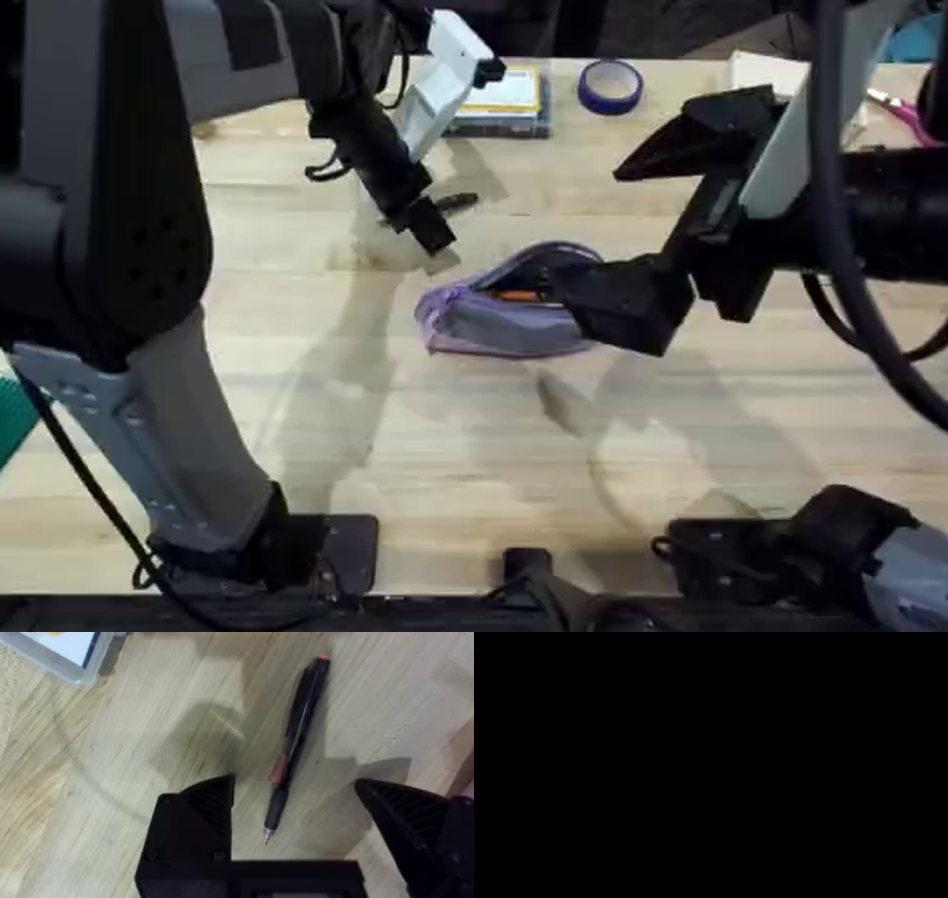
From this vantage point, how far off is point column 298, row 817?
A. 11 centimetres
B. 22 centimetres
B. 22 centimetres
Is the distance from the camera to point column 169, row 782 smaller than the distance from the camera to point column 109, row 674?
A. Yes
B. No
B. No
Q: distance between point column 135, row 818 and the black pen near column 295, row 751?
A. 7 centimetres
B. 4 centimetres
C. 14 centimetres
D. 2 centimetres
C. 14 centimetres
